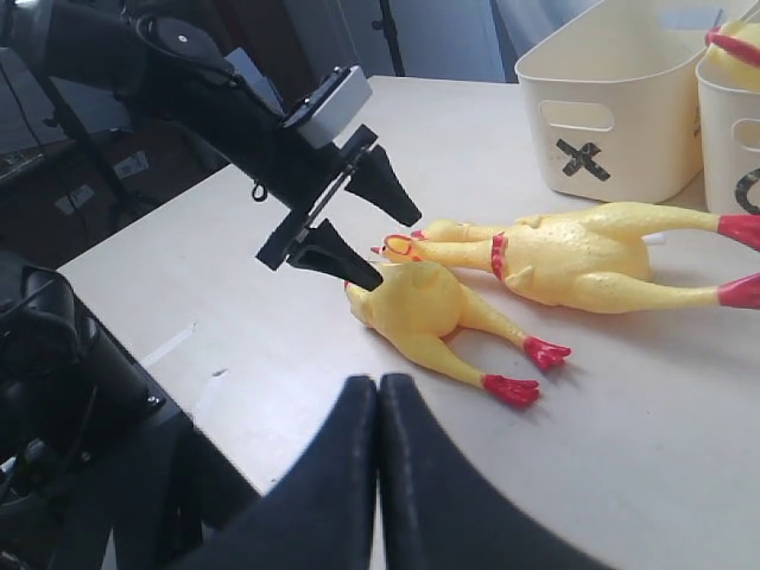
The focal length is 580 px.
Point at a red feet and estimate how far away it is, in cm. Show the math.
Pixel: (515, 392)
Endpoints: (484, 387), (538, 396)
Apparent span = sqrt((538 - 484)**2 + (396 - 387)**2) = 55 px
Real span ~ 4.2 cm
Depth = focal length * real span / apparent span = 580 * 4.2 / 55 = 44.3 cm
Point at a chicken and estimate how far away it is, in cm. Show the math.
Pixel: (420, 303)
Endpoints: (425, 367), (474, 293)
Apparent span = sqrt((474 - 425)**2 + (367 - 293)**2) = 89 px
Real span ~ 8.3 cm
Depth = focal length * real span / apparent span = 580 * 8.3 / 89 = 54.1 cm
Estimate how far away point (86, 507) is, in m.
0.501
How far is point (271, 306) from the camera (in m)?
0.669
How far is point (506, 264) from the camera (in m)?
0.528
